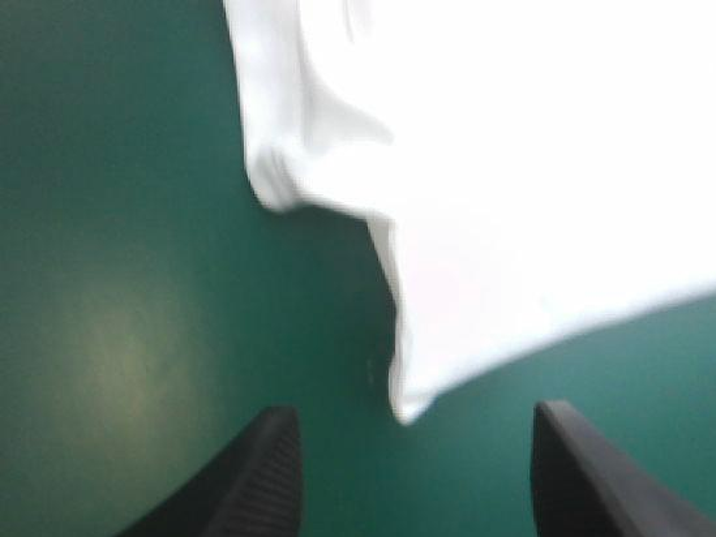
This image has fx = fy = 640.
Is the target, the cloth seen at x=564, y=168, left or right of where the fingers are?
right
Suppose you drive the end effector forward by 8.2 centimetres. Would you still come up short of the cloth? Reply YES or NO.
YES
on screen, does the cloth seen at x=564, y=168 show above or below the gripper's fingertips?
above
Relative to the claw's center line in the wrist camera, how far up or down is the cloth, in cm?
up 3.0 centimetres
